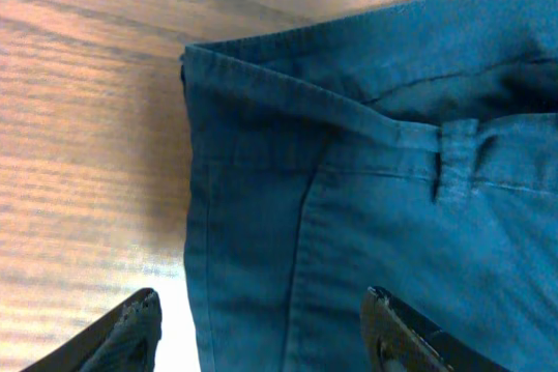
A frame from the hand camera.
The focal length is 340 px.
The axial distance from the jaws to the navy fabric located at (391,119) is 3 in.
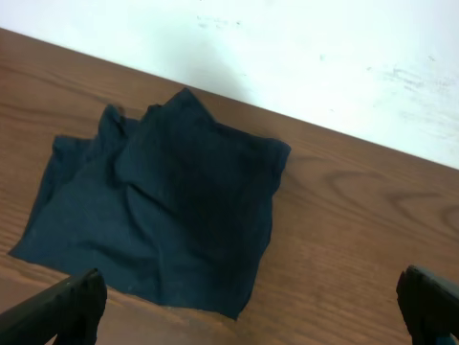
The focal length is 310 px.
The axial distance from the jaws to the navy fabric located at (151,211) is 10 in.
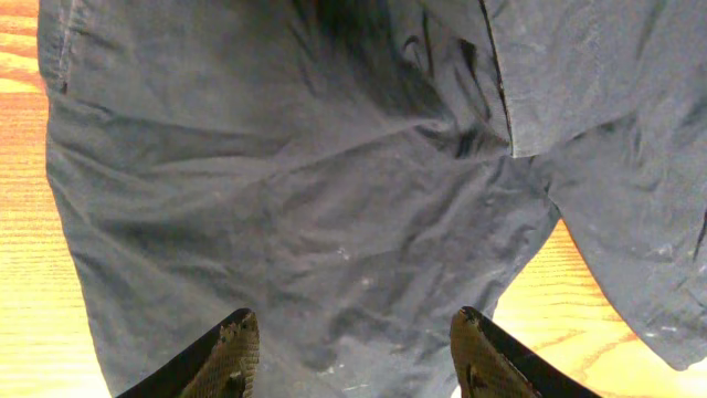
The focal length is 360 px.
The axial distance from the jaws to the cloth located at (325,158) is 5 in.
